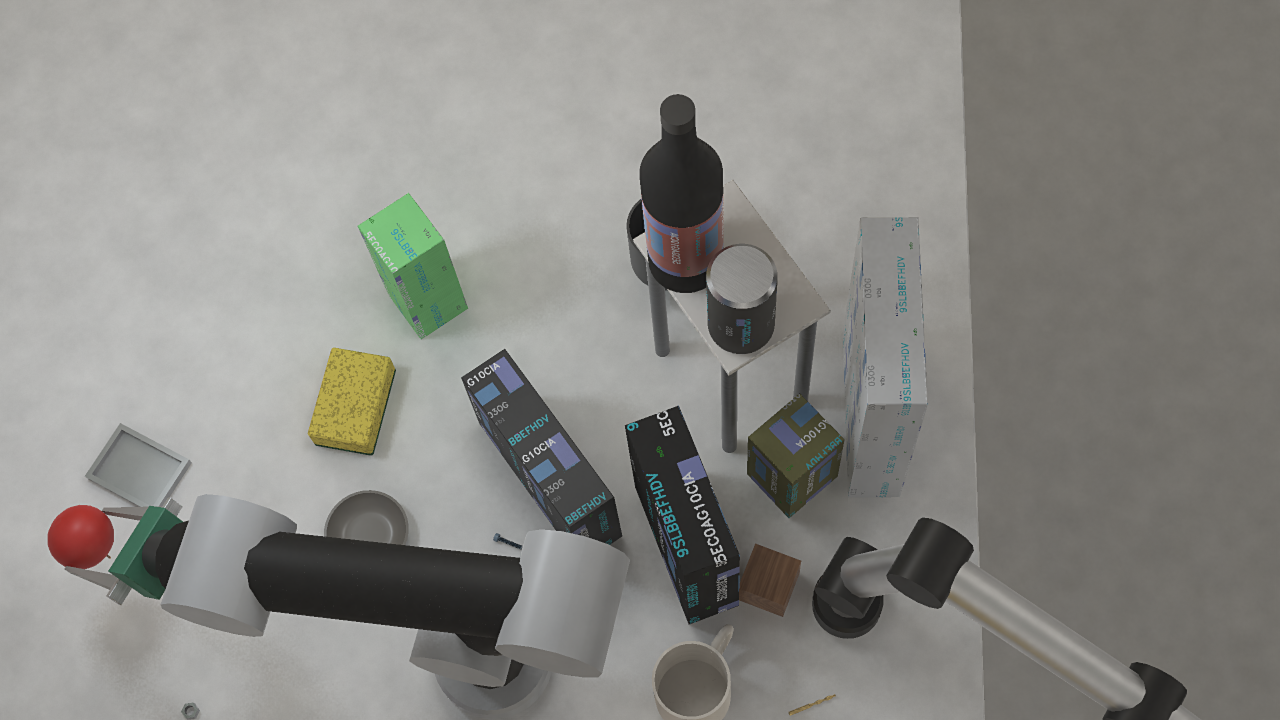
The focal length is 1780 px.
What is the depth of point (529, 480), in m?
1.900
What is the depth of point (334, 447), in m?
2.022
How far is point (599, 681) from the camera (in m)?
1.915
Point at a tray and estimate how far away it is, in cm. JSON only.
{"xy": [138, 468], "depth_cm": 202.6}
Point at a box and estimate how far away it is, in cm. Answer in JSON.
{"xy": [684, 514], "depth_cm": 175.8}
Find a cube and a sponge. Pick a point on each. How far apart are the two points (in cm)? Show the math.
Cube: at (769, 580), depth ≈ 189.3 cm
Sponge: at (352, 401), depth ≈ 200.6 cm
Gap across the image ≈ 50.0 cm
Depth gap = 200.6 − 189.3 = 11.3 cm
Straight-line distance = √(gap across the image² + depth gap²) = √(50.0² + 11.3²) = 51.3 cm
